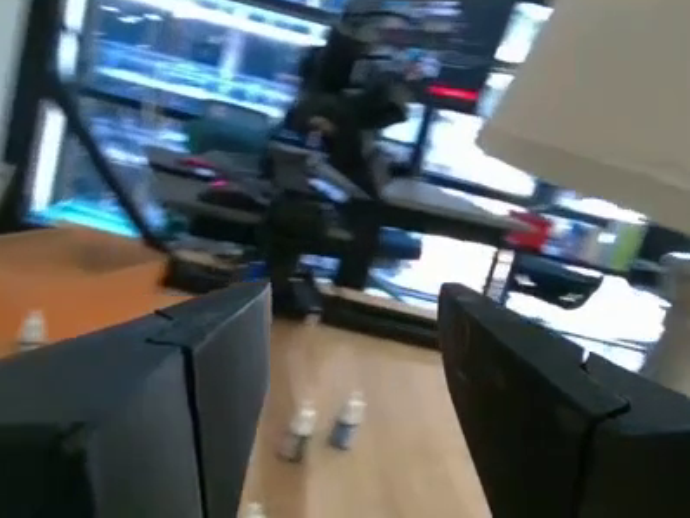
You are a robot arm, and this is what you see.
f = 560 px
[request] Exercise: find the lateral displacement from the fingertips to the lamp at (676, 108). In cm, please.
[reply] right 12.0
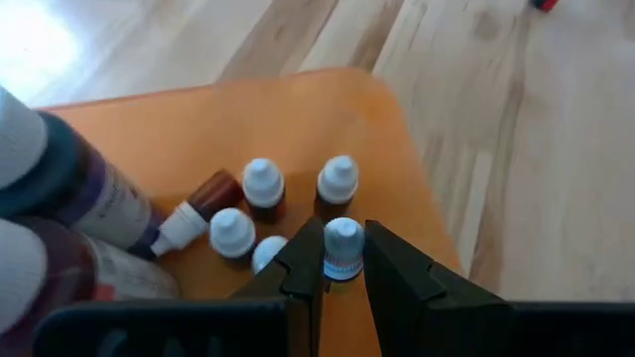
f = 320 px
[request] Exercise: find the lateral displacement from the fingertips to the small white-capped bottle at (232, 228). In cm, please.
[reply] left 4.1
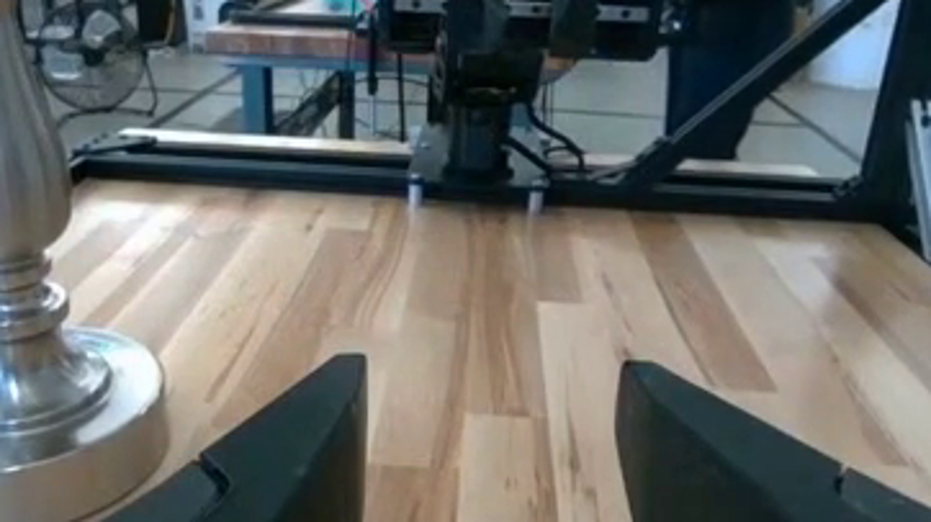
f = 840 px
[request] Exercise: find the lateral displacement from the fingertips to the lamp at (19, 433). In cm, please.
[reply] left 19.0
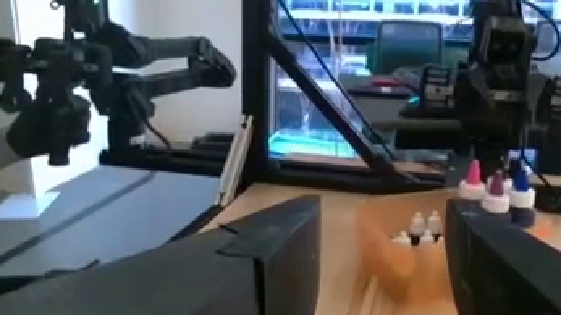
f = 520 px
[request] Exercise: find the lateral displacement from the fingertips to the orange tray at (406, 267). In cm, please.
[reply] right 5.2
